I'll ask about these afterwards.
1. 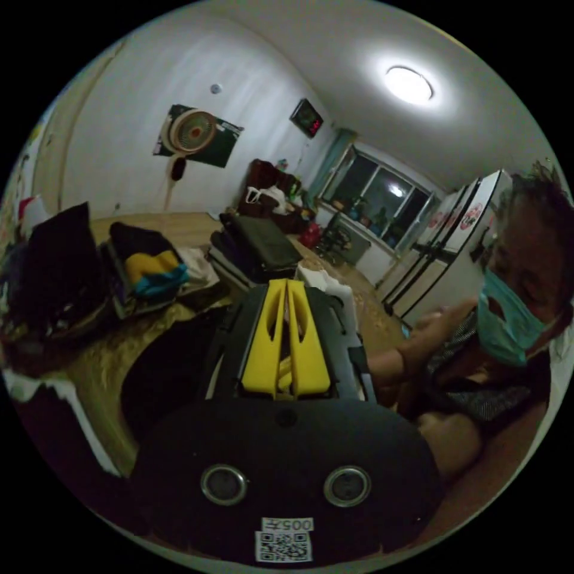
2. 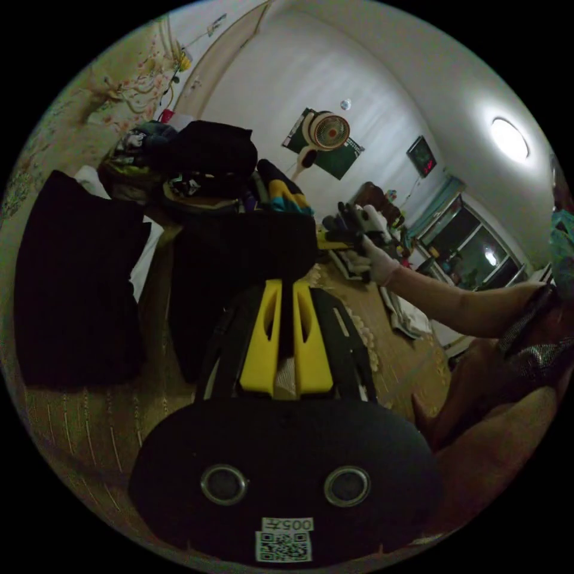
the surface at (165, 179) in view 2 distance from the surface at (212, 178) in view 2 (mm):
185
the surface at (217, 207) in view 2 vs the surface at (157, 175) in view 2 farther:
surface at (217, 207) in view 2
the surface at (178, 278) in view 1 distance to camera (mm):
523
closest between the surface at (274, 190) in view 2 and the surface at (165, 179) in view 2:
surface at (165, 179) in view 2
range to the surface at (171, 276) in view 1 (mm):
483
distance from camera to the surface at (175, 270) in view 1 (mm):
496
